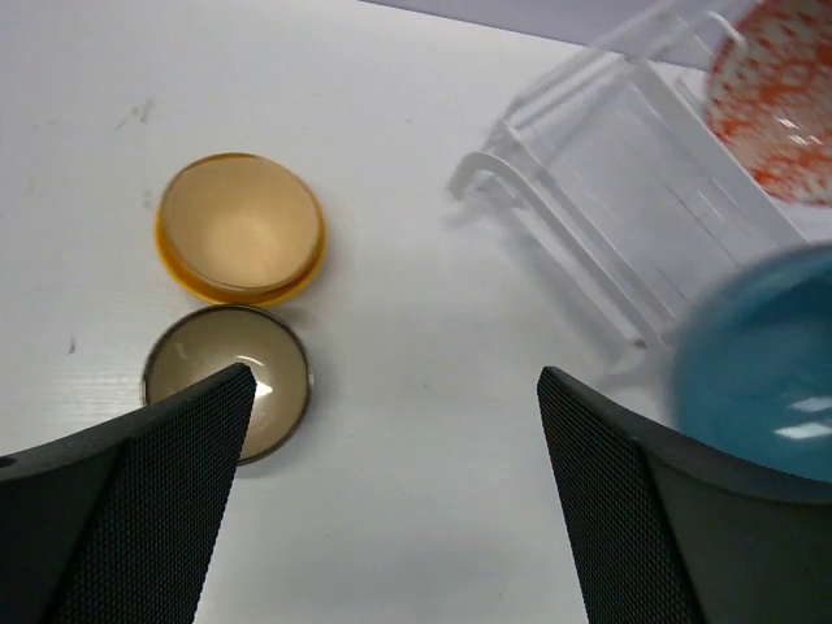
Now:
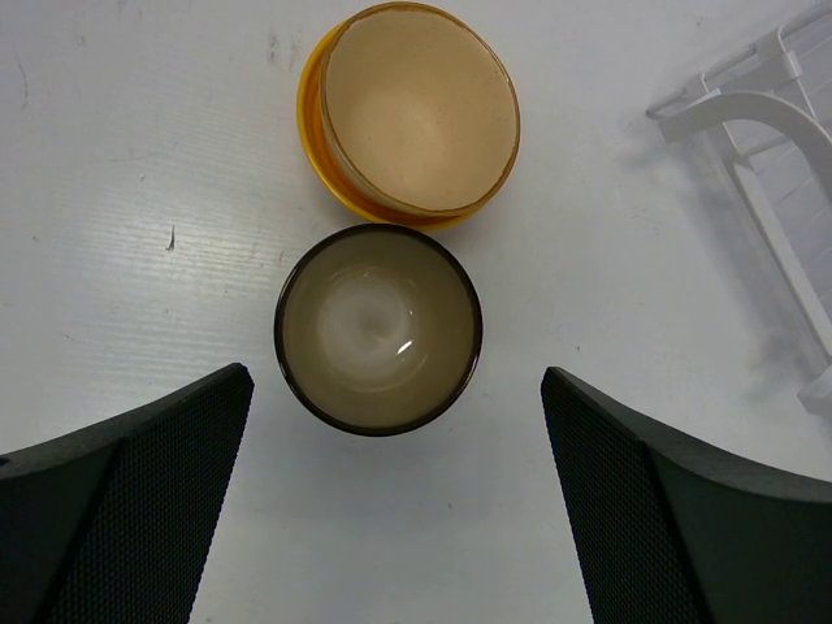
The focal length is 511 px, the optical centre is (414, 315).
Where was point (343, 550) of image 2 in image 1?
[233, 588]
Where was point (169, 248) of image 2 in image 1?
[70, 353]
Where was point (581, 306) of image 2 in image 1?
[421, 352]
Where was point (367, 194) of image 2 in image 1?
[206, 284]
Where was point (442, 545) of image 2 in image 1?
[325, 573]
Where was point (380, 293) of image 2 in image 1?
[242, 362]
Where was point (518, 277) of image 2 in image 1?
[362, 336]
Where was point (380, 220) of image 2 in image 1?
[225, 303]
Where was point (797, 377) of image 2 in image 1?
[631, 385]
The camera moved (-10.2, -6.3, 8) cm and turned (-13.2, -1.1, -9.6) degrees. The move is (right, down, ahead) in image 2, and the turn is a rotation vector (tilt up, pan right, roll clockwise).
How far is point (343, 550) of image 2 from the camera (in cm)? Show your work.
Same point in image 1: (233, 588)
Lens distortion: small
Without the rotation = (233, 588) rotated by (13.2, 1.1, 9.6) degrees = (228, 421)
Disparity in y = 421 - 550 = -129 px
Pixels from centre = 421 - 315 = 106 px
Depth = (focal length × move down - pixels from centre × move ahead) / disparity = (511 × (-6.3) - 106 × 8) / (-129) = (-3219.3 - 848) / (-129) = -4067.3 / (-129) = 31.5 cm
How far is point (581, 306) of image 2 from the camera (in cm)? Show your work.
Same point in image 1: (421, 352)
Lens distortion: small
Without the rotation = (421, 352) rotated by (13.2, 1.1, 9.6) degrees = (435, 236)
Disparity in x = 435 - 581 = -146 px
Pixels from centre = 435 - 414 = 21 px
Depth = (focal length × move right - pixels from centre × move ahead) / disparity = (511 × (-10.2) - 21 × 8) / (-146) = (-5212.2 - 168) / (-146) = -5380.2 / (-146) = 36.9 cm
